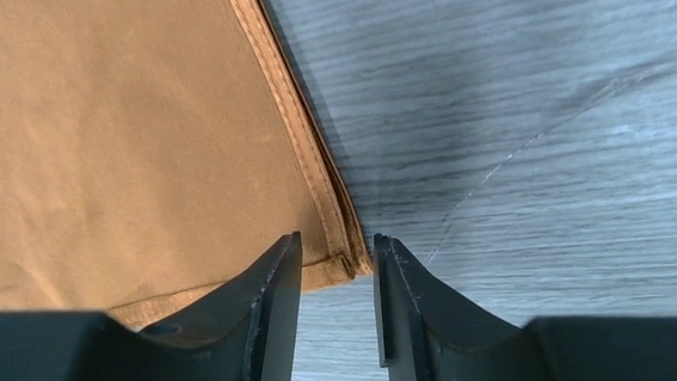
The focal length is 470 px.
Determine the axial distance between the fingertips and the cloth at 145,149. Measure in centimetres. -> 4.1
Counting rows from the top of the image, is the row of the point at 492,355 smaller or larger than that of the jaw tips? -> larger
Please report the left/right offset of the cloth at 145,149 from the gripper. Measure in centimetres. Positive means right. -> -7.3
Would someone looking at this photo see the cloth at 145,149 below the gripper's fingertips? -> no
